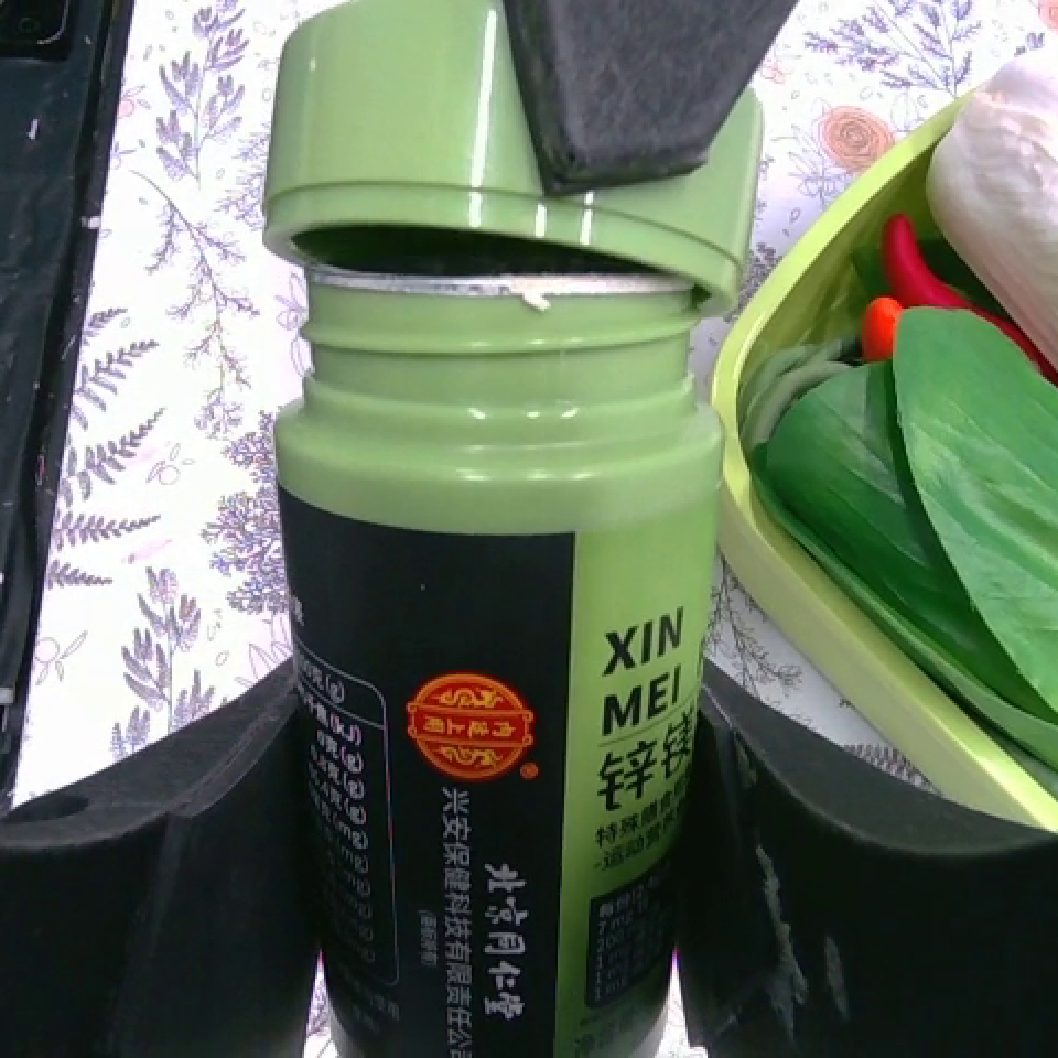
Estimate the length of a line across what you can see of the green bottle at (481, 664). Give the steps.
Physical size ~ 4.4 cm
Edge pixels: (298, 661), (699, 669)
Size in pixels = sqrt((699 - 298)**2 + (669 - 661)**2) = 401 px
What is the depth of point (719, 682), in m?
0.116
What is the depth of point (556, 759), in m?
0.088
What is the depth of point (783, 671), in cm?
31.4
